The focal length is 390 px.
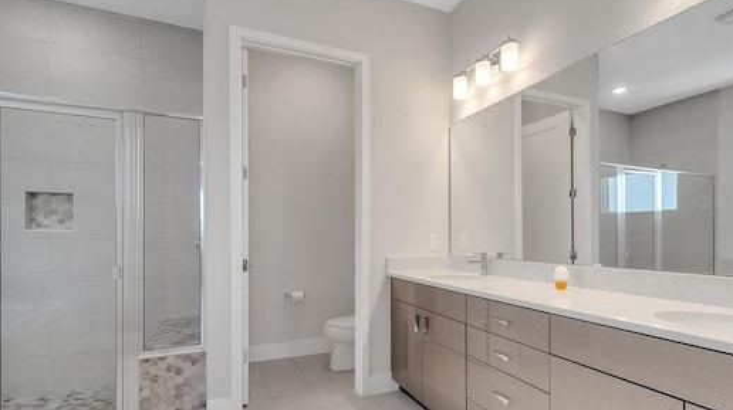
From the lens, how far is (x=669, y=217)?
4.99 feet

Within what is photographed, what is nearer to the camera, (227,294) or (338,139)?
(227,294)

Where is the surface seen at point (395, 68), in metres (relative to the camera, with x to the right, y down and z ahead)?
(0.22, -0.99, 2.88)

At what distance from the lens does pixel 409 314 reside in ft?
8.11

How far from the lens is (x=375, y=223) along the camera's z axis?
8.99 ft

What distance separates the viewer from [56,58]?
300cm

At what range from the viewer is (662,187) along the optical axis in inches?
61.8

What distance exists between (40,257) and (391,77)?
8.78ft

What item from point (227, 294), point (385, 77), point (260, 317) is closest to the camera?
point (227, 294)

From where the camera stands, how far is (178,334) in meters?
2.55

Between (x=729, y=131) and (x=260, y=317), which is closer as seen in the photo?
(x=729, y=131)

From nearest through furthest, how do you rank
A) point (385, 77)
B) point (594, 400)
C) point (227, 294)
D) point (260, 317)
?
point (594, 400) < point (227, 294) < point (385, 77) < point (260, 317)

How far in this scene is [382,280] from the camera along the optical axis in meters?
2.74

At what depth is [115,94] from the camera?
316 cm

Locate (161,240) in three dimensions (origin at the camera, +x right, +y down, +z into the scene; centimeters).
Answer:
(-139, 25, 270)

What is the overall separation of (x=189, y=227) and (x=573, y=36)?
2631 millimetres

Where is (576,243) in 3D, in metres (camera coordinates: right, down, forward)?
(1.08, 0.20, 1.94)

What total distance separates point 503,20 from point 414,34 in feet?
2.33

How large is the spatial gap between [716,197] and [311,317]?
3.09 meters

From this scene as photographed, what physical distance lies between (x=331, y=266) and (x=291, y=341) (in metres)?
0.78

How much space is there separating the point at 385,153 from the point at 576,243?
4.56 feet

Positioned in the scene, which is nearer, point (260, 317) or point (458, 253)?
point (458, 253)

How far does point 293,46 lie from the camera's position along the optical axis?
2604 mm
